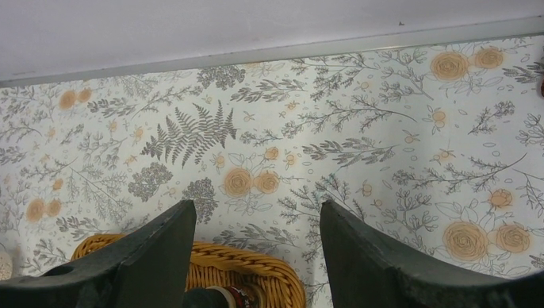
The point at column 514, row 101 vs the point at column 84, row 2: is the first one nearer the camera?
Yes.
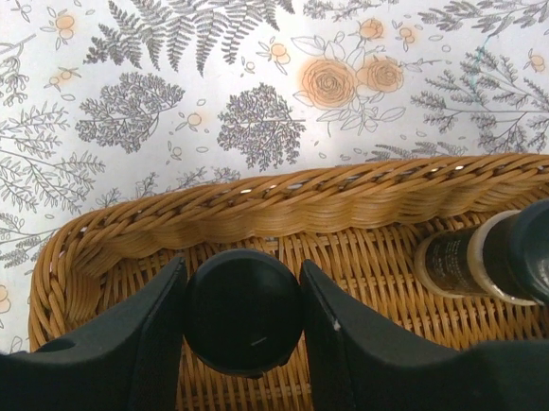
The point at column 504, row 324 vs the point at column 532, row 248: is the first one nearer the camera?
No.
